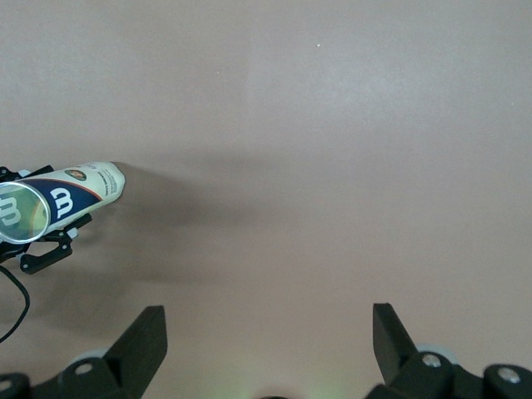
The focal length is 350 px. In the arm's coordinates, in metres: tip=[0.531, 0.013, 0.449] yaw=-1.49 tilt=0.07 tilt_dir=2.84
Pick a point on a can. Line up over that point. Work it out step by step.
Can: at (39, 204)
Going straight down, the gripper lands at: (291, 169)
Error right in the image ≈ -0.312 m
Error up in the image ≈ -0.013 m
Image right, in the arm's axes = (cos(yaw), sin(yaw)) = (cos(-1.49), sin(-1.49)) = (0.081, -0.997)
Image up, in the arm's axes = (-sin(yaw), cos(yaw)) = (0.997, 0.081)
Move = error right × image right + error up × image up = -0.312 × (0.081, -0.997) + (-0.013) × (0.997, 0.081) = (-0.038, 0.310) m
Goal = tip + move = (0.531, 0.013) + (-0.038, 0.310) = (0.493, 0.323) m
Distance to move = √((-0.038)² + 0.310²) = 0.312 m
Lined up to begin with (within 0.02 m)? 0.312 ≥ 0.02, so no
